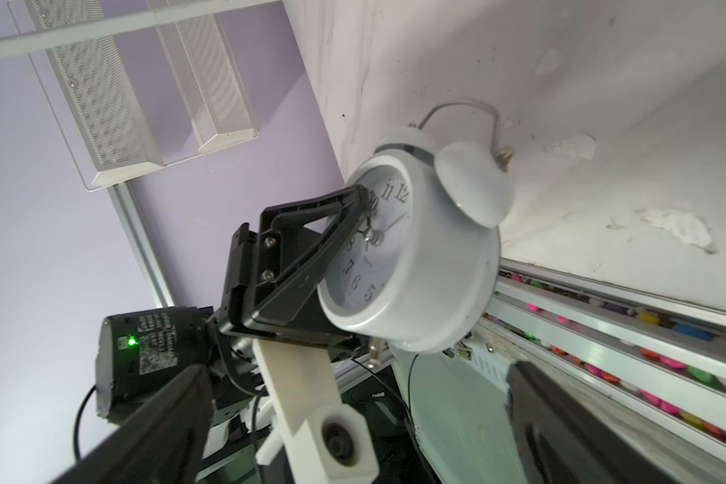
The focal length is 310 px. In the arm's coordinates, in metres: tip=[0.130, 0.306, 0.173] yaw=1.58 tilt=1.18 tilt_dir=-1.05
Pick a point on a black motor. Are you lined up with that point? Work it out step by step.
Black motor: pixel (117, 378)
Spot straight below the gripper: (695, 193)
Offset right in the picture: about -0.071 m
Offset up in the picture: about -0.092 m
Picture right, in the arm's axes = (cos(yaw), sin(yaw)) = (cos(1.58), sin(1.58)) = (-0.009, 1.000)
Picture up, in the arm's axes = (-sin(yaw), cos(yaw)) = (-1.000, -0.009)
Move = offset right * picture right + offset up * picture up = -0.071 * (-0.009, 1.000) + (-0.092) * (-1.000, -0.009) = (0.093, -0.070) m
Goal = tip + move = (0.130, 0.306) + (0.093, -0.070) = (0.223, 0.236) m
Length of the move = sqrt(0.093^2 + (-0.070)^2) = 0.116 m
Lined up (within 0.02 m)? 0.116 >= 0.02, so no
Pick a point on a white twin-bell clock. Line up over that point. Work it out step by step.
White twin-bell clock: pixel (427, 298)
Spot straight below the gripper: (695, 193)
Offset right in the picture: about -0.014 m
Offset up in the picture: about -0.010 m
Picture right, in the arm's axes = (cos(yaw), sin(yaw)) = (cos(1.58), sin(1.58)) = (-0.009, 1.000)
Picture up, in the arm's axes = (-sin(yaw), cos(yaw)) = (-1.000, -0.009)
Move = offset right * picture right + offset up * picture up = -0.014 * (-0.009, 1.000) + (-0.010) * (-1.000, -0.009) = (0.010, -0.014) m
Goal = tip + move = (0.130, 0.306) + (0.010, -0.014) = (0.140, 0.292) m
Length of the move = sqrt(0.010^2 + (-0.014)^2) = 0.017 m
Lined up to begin with (within 0.02 m)? 0.017 < 0.02, so yes
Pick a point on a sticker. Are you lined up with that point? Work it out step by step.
Sticker: pixel (156, 335)
Spot straight below the gripper: (695, 193)
Offset right in the picture: about -0.088 m
Offset up in the picture: about -0.099 m
Picture right, in the arm's axes = (cos(yaw), sin(yaw)) = (cos(1.58), sin(1.58)) = (-0.009, 1.000)
Picture up, in the arm's axes = (-sin(yaw), cos(yaw)) = (-1.000, -0.009)
Move = offset right * picture right + offset up * picture up = -0.088 * (-0.009, 1.000) + (-0.099) * (-1.000, -0.009) = (0.100, -0.087) m
Goal = tip + move = (0.130, 0.306) + (0.100, -0.087) = (0.230, 0.219) m
Length of the move = sqrt(0.100^2 + (-0.087)^2) = 0.133 m
Lined up (within 0.02 m)? 0.133 >= 0.02, so no
